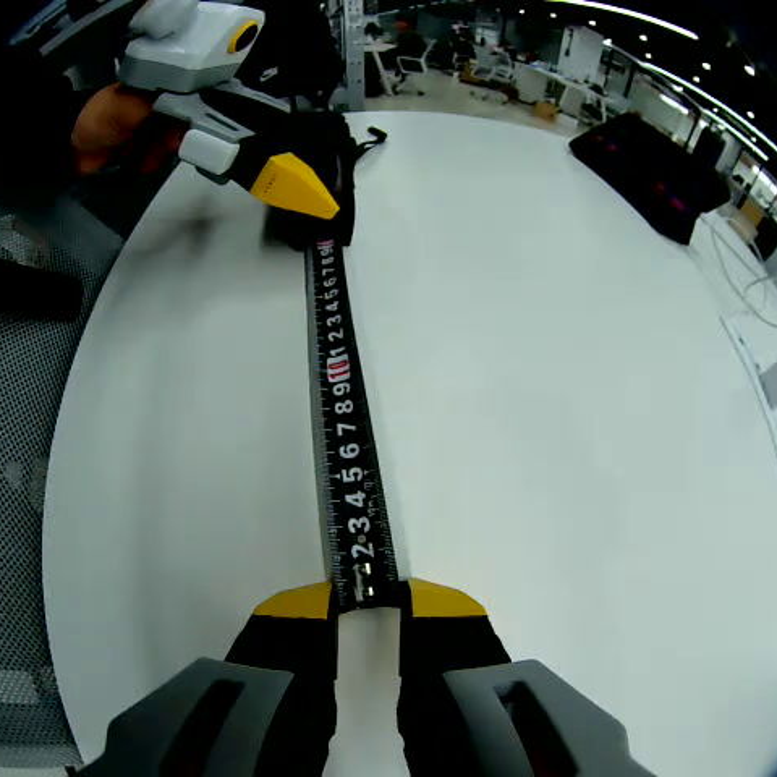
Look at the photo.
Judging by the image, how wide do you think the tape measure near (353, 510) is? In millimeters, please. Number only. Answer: 21
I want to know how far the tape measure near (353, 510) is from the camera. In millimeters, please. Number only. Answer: 116
